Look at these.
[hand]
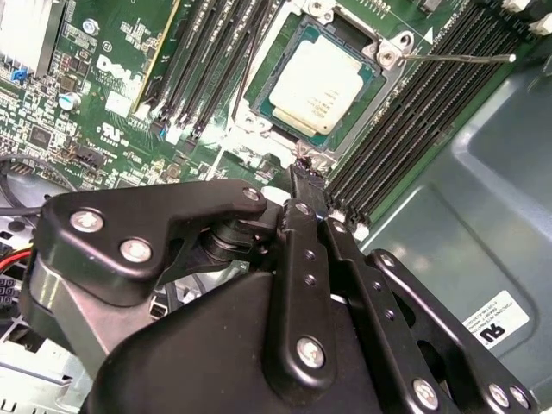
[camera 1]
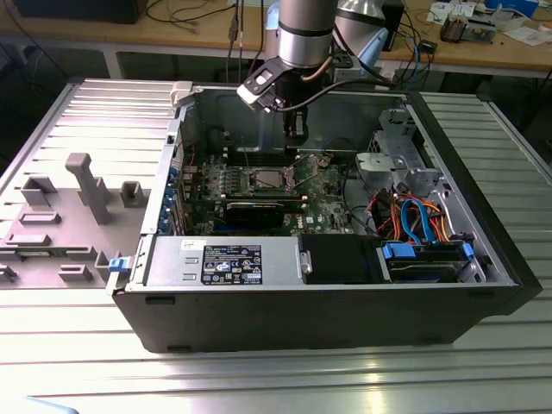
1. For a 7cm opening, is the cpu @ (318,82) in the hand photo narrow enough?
yes
